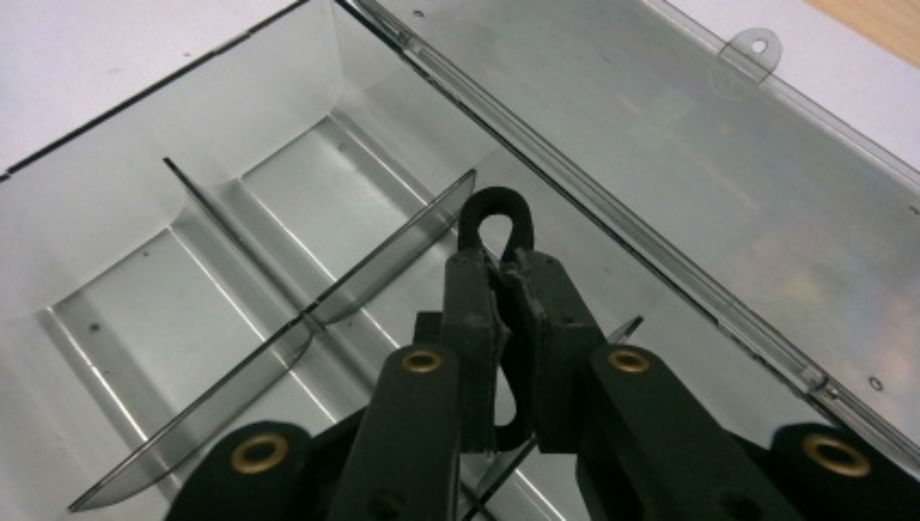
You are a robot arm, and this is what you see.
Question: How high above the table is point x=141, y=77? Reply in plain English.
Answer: Relative to the table, the height of point x=141, y=77 is 0.000 metres.

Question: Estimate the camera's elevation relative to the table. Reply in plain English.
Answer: The camera is 0.137 metres above the table.

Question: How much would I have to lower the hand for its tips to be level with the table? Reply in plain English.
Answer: The fingertips are 0.031 metres off the table.

